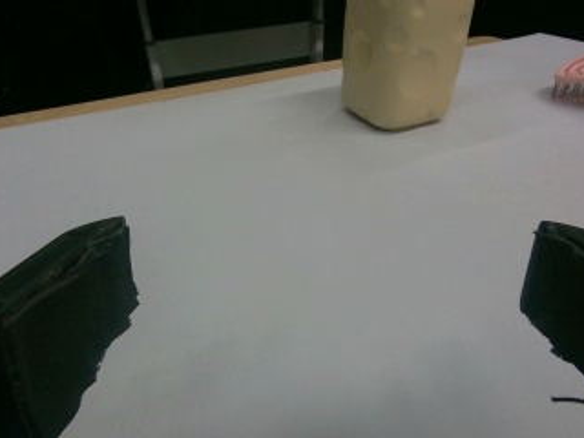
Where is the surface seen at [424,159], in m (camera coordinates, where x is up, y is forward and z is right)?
(0.047, 0.314, 0.105)

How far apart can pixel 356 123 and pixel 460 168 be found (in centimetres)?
10.9

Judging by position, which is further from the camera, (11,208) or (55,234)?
(11,208)

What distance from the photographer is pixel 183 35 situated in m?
1.663

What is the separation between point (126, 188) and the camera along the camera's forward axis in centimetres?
28.6

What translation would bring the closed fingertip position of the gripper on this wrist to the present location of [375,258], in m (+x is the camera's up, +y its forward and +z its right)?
(-0.015, 0.111, 0.038)

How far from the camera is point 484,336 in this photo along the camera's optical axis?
0.597ft

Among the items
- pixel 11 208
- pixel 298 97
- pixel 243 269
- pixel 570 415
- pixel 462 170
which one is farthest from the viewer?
pixel 298 97

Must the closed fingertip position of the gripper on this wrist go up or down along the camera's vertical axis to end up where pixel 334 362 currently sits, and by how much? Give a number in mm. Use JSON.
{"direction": "down", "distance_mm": 55}

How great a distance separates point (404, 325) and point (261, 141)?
21.1 centimetres

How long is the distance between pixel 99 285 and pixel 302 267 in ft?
0.491

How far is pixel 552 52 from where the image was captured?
55.0 cm

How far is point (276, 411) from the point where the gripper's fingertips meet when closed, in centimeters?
8.2

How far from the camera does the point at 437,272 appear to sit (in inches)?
8.44

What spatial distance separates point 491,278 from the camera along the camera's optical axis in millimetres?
211

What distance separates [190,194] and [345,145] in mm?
137

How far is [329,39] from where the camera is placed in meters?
1.843

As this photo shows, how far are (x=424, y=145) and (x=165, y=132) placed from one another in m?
0.228

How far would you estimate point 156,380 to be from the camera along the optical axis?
0.166 metres

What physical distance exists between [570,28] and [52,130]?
122.9cm

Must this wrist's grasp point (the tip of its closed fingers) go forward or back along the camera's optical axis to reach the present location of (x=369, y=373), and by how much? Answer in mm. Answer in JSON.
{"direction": "forward", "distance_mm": 55}

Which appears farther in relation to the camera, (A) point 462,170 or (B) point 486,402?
(A) point 462,170

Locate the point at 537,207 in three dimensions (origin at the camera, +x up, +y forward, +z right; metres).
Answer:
(0.008, 0.262, 0.163)

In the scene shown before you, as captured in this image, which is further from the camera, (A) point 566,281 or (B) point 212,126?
(B) point 212,126

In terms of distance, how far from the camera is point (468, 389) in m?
0.161

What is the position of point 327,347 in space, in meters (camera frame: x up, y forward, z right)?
(-0.058, 0.178, 0.016)

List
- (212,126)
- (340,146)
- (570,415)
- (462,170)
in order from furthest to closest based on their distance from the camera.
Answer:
(212,126)
(340,146)
(462,170)
(570,415)
